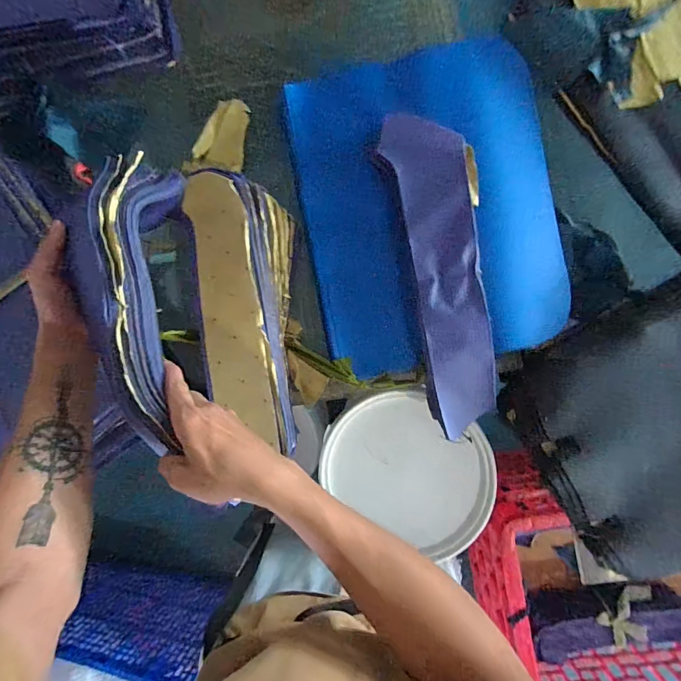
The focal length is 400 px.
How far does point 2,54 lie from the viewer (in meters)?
0.621

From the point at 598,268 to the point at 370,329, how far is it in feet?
1.247

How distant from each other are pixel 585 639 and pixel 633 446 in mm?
992

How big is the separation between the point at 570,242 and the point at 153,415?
0.664m

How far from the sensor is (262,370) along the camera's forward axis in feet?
1.797

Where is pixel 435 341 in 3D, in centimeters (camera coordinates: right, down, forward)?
(13.5, 0.2, 56.5)

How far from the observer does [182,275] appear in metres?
0.696

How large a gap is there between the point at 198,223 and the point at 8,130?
0.395m

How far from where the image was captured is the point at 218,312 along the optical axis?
0.560 meters

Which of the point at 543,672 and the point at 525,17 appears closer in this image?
the point at 525,17

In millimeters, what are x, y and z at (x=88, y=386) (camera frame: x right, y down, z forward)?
(-272, 50, 426)

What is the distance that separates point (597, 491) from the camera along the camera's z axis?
55.2 cm

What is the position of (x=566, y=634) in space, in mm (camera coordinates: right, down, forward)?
(667, 868, 1169)

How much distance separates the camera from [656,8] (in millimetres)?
640

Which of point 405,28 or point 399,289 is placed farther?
point 405,28

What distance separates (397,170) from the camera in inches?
22.98

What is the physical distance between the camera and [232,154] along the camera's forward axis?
665mm

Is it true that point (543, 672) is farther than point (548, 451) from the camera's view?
Yes

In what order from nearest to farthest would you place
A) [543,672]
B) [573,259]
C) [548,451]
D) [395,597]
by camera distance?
[395,597]
[548,451]
[573,259]
[543,672]

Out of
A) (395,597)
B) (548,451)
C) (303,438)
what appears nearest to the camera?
(395,597)

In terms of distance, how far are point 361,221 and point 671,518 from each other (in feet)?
1.983

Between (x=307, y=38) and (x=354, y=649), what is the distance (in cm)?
89.2

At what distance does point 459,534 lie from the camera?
0.676m
